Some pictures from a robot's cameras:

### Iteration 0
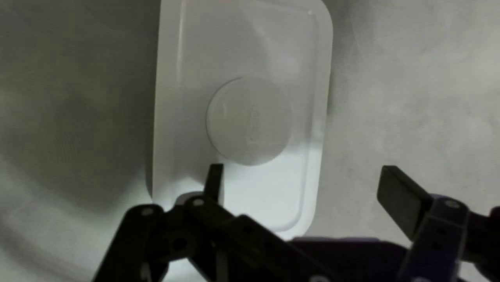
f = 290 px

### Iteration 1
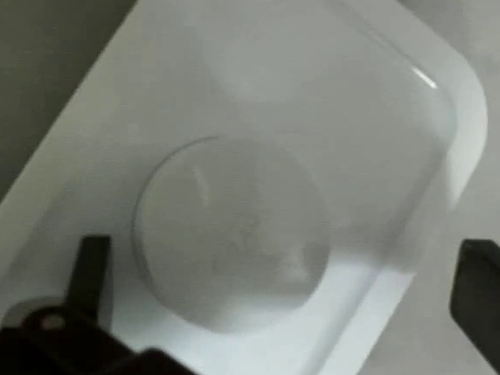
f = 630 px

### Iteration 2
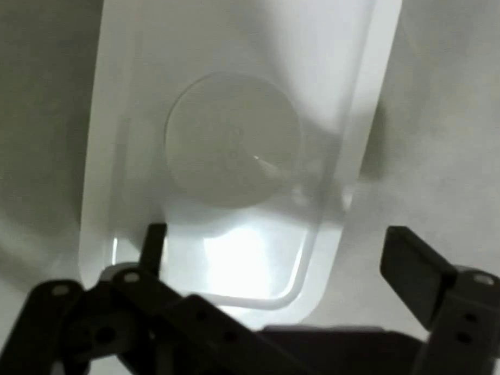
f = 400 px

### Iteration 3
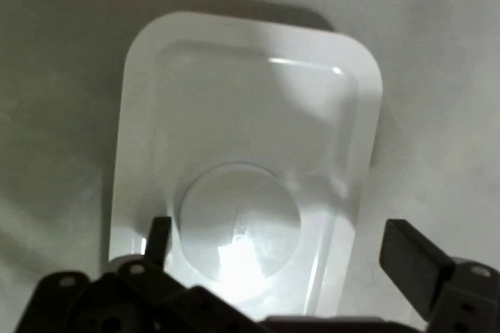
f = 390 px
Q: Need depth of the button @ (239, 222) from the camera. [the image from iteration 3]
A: ~187 mm.
